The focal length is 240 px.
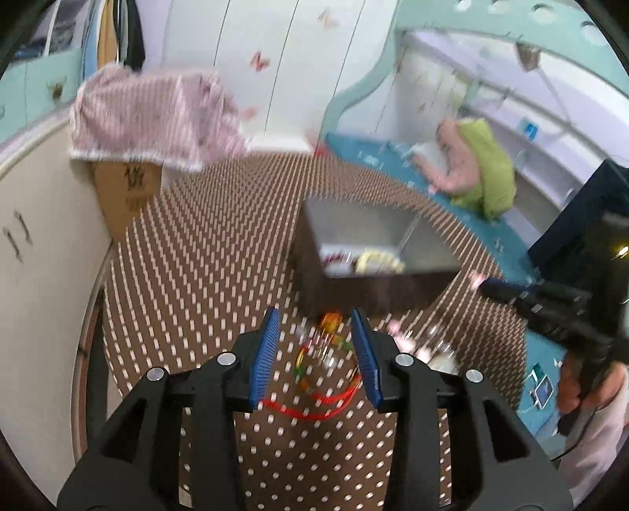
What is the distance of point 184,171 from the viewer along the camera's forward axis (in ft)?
2.463

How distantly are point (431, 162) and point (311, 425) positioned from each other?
1.566 metres

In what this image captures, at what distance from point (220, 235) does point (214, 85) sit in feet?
3.488

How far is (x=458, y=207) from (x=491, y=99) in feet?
3.700

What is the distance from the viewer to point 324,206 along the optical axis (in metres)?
0.228

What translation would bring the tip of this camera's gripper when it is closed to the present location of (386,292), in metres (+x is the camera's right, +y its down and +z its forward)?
(0.058, -0.003, 0.057)

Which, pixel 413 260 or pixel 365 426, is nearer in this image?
pixel 365 426

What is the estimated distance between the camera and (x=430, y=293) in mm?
212

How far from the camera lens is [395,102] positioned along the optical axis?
1438 mm

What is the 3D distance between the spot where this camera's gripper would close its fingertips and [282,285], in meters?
0.102

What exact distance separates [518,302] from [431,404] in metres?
0.172

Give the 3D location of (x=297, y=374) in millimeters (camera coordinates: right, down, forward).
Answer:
(-14, 93, 169)

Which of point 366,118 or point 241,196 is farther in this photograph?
point 366,118

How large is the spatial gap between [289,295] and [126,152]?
0.916 m

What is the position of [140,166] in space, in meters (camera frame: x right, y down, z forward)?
(-0.679, -0.340, 0.715)

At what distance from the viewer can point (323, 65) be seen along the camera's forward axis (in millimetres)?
1179

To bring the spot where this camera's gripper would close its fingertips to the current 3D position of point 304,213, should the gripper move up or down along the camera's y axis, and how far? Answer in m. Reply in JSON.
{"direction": "up", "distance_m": 0.069}

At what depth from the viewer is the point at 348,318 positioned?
209mm

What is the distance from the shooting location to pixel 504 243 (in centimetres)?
107.5

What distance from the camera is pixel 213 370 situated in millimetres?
66

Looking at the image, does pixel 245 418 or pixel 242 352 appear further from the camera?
pixel 245 418

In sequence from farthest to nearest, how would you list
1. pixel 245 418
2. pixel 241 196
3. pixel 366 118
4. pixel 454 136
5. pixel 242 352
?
pixel 366 118 → pixel 454 136 → pixel 241 196 → pixel 245 418 → pixel 242 352

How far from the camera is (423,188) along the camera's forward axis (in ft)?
4.096

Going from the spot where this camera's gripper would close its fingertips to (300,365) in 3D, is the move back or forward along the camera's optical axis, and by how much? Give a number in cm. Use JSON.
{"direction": "forward", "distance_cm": 4.5}

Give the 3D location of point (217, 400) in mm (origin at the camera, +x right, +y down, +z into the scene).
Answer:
(-27, 41, 54)

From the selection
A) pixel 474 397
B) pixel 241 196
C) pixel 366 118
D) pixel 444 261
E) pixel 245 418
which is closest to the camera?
pixel 474 397

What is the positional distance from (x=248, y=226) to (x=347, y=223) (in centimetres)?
11.6
